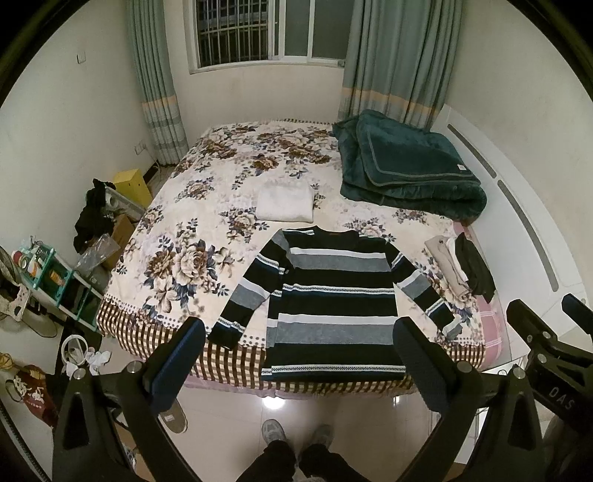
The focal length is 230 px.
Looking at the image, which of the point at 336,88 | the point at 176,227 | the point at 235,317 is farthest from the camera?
the point at 336,88

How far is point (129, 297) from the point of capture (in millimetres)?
709

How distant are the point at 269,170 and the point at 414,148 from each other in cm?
76.7

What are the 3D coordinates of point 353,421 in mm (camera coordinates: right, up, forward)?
(265, -817, 853)

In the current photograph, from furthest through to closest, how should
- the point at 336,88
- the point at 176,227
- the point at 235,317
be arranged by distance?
the point at 336,88 > the point at 176,227 > the point at 235,317

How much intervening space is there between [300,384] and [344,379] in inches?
5.39

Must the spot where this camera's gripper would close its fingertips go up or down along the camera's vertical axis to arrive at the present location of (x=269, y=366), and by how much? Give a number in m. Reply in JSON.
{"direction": "down", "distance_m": 0.303}

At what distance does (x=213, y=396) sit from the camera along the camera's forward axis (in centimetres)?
89.6

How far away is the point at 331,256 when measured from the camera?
0.846 metres

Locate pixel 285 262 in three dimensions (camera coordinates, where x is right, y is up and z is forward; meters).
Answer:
(-0.048, -0.035, 0.818)

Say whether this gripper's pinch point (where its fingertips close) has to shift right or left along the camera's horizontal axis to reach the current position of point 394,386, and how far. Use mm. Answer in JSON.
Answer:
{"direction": "right", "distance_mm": 324}

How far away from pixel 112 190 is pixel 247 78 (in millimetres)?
1333

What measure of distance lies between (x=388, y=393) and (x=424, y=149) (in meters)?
1.109

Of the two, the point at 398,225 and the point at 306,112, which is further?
the point at 306,112

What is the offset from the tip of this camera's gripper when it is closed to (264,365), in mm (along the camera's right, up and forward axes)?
(-102, -303, 483)

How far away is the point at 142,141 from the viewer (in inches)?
63.14

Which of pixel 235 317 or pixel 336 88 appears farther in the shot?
pixel 336 88

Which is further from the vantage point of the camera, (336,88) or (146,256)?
(336,88)

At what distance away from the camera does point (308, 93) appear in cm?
147.6

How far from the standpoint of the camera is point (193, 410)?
835 millimetres

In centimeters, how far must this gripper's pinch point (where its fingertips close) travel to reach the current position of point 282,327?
58.3

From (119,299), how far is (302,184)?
0.951 meters

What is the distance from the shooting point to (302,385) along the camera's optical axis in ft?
2.000

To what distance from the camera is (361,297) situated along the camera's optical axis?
2.450 ft

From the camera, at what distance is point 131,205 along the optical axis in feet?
4.431

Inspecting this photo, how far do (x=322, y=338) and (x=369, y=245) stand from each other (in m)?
0.432

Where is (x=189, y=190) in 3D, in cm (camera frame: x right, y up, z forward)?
(-57.1, 32.7, 105.8)
